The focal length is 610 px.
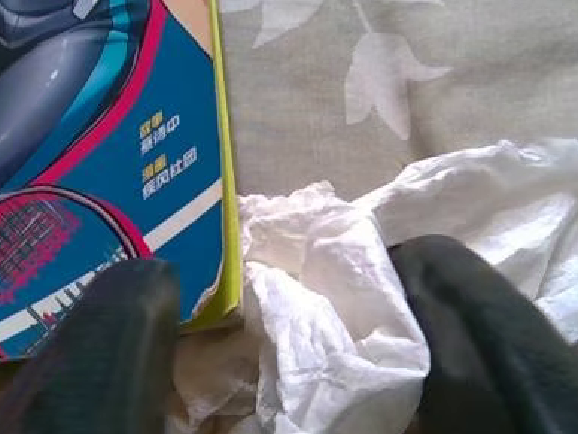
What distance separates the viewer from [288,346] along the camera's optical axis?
102mm

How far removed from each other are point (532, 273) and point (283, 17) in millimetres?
86

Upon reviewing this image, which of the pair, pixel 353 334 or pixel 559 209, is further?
pixel 559 209

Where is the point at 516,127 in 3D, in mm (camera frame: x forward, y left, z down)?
(136, -51, -20)

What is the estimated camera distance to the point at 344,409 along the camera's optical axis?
0.278 ft

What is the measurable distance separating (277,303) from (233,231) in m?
0.016

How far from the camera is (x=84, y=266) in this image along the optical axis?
0.122m

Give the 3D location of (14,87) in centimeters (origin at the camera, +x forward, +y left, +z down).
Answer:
(13.9, 6.3, -3.0)

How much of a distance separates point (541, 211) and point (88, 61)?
104mm

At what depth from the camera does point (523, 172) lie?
126 millimetres

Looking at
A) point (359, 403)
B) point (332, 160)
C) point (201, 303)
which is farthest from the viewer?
point (332, 160)

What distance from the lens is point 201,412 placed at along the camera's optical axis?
0.118 meters

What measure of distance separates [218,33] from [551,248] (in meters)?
0.084

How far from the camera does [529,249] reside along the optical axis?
0.389ft

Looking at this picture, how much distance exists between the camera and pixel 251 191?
0.435ft

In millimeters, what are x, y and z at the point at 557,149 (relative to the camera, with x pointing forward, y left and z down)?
(127, -56, -14)

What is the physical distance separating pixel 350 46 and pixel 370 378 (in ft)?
0.304

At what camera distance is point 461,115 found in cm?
14.0

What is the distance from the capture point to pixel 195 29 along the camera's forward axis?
135 mm

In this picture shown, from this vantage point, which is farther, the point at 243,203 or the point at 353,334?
the point at 243,203

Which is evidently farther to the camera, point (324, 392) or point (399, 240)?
point (399, 240)

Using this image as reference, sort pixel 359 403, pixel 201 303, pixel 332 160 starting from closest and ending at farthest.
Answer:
pixel 359 403 → pixel 201 303 → pixel 332 160

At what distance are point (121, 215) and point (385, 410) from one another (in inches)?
2.70
